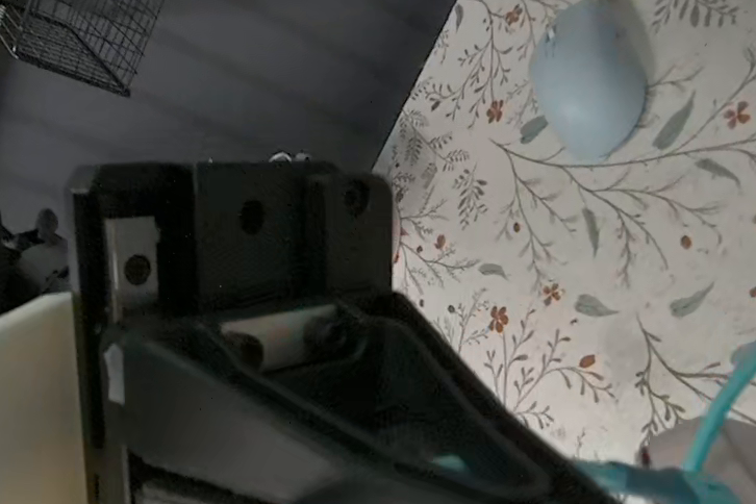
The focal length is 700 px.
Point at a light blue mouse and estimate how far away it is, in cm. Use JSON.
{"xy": [589, 78], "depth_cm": 44.5}
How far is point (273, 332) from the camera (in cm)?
13.7
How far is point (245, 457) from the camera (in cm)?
10.9
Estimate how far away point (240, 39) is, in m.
0.660
